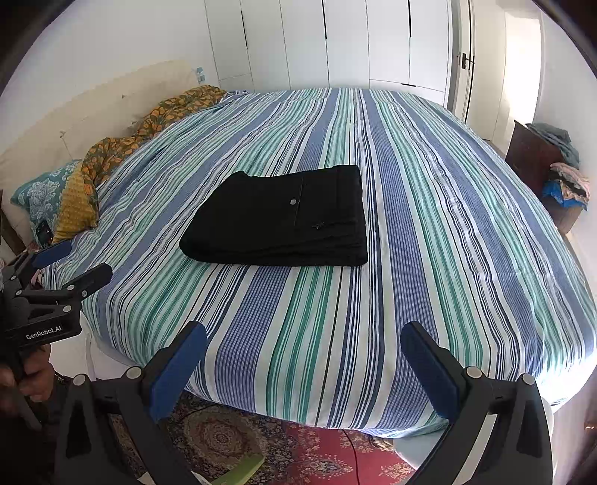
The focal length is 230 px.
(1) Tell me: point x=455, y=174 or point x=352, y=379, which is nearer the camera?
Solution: The nearer one is point x=352, y=379.
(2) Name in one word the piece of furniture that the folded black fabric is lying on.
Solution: Bed
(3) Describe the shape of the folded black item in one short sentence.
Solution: It is roughly rectangular and flat.
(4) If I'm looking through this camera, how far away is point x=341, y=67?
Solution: Roughly 1643 millimetres from the viewpoint.
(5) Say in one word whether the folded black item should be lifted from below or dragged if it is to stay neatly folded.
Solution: Lifted
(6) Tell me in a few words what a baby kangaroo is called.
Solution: A joey
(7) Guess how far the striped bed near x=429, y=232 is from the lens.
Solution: I'd estimate 357 millimetres.
